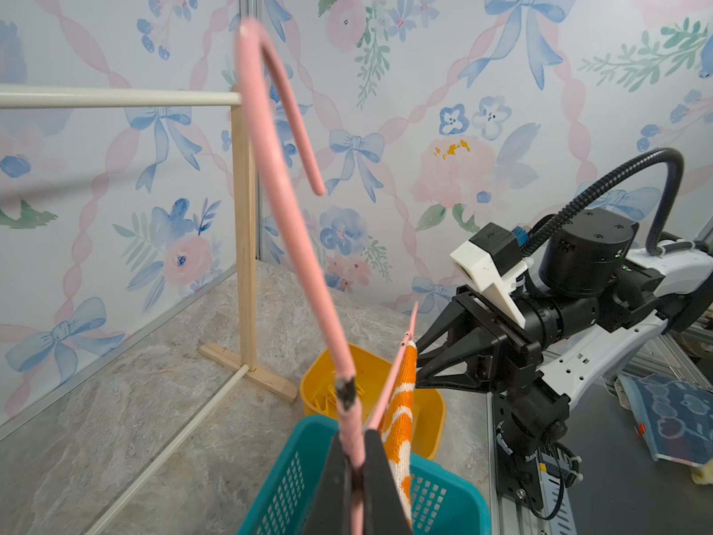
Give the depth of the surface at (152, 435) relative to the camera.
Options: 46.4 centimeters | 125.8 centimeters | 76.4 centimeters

46.4 centimeters

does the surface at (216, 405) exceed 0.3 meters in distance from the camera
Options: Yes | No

Yes

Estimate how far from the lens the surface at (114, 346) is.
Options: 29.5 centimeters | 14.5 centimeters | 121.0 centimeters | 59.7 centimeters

59.7 centimeters

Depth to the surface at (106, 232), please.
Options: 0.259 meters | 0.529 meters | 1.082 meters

0.529 meters

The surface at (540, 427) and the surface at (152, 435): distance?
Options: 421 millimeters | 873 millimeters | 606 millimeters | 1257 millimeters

606 millimeters

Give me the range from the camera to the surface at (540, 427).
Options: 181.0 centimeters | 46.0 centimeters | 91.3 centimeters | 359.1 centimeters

46.0 centimeters

